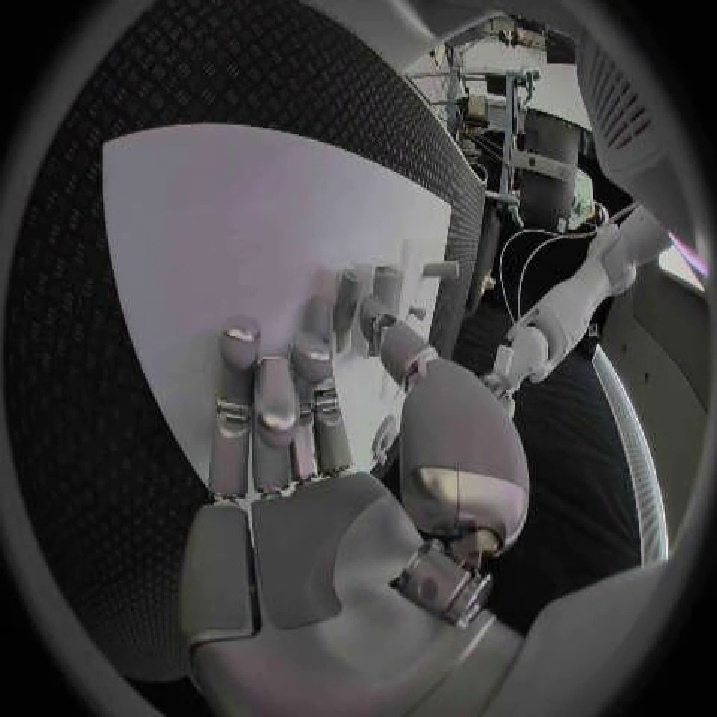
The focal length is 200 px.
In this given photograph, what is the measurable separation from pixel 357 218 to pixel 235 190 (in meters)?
0.09

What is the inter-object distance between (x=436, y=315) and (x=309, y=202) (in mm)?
345

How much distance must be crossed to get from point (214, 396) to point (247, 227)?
0.08 meters

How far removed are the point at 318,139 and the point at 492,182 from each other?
1.45m

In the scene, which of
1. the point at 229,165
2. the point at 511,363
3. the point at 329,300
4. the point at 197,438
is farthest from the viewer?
the point at 511,363

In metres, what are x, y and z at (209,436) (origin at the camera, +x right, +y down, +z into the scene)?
(-0.089, 0.040, 0.101)

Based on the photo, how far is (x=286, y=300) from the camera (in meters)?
0.12

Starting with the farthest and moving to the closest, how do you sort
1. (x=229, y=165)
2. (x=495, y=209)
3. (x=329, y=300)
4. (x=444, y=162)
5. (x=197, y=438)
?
(x=495, y=209) > (x=444, y=162) > (x=329, y=300) > (x=197, y=438) > (x=229, y=165)

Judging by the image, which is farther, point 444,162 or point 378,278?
point 444,162

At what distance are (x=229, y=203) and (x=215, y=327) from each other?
50mm

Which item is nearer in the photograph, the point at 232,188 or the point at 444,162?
the point at 232,188

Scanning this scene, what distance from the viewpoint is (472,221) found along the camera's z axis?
0.44 m

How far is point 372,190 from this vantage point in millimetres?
140

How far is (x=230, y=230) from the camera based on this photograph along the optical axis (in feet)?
0.26

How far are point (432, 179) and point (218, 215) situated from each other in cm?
25.6

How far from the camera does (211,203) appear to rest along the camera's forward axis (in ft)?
0.22

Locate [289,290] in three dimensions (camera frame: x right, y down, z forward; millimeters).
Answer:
(-39, -33, 116)

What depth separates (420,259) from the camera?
0.24 metres

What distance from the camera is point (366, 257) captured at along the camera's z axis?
0.16m

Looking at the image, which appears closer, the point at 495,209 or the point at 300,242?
the point at 300,242

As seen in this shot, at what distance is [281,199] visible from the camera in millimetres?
92

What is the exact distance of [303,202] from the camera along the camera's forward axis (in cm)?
10.3

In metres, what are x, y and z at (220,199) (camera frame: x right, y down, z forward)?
(-0.062, -0.058, 0.069)
